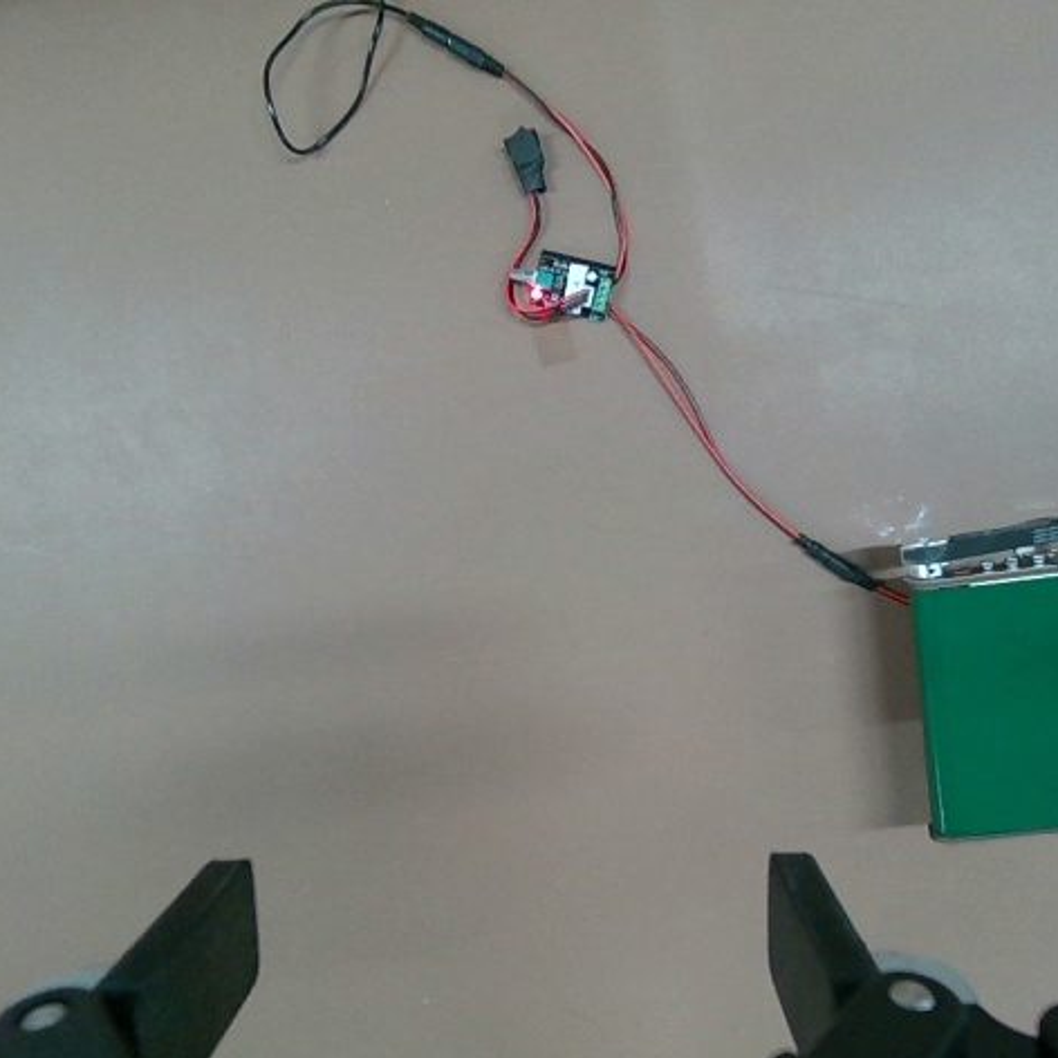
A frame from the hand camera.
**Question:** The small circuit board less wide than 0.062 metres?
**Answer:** Yes.

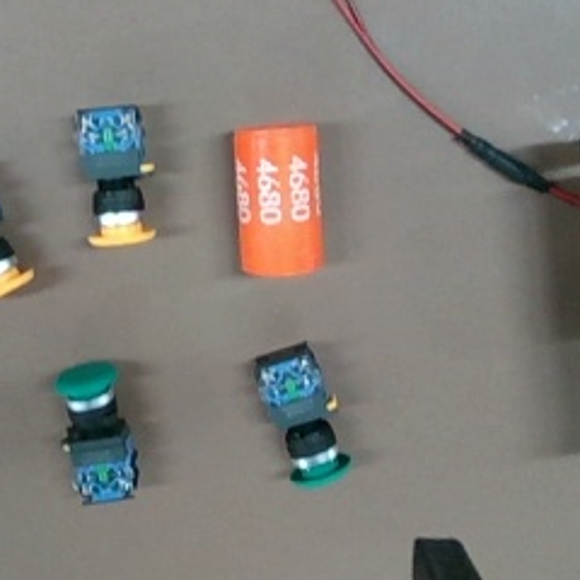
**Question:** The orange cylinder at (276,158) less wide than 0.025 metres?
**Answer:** No.

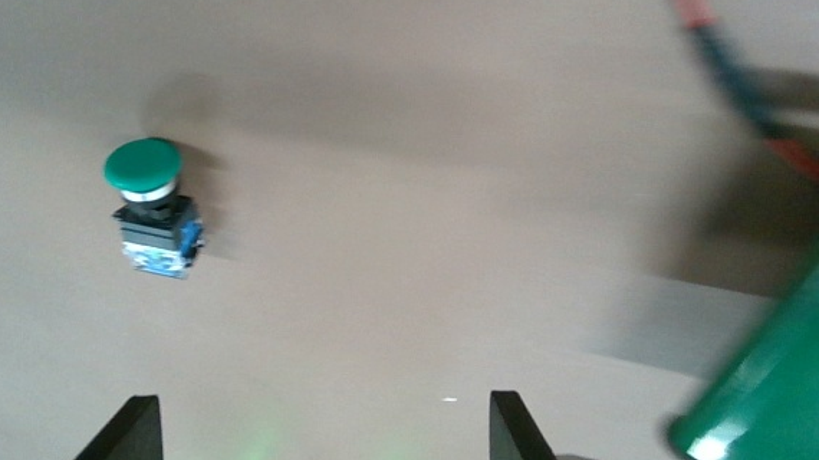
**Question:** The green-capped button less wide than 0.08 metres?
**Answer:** Yes.

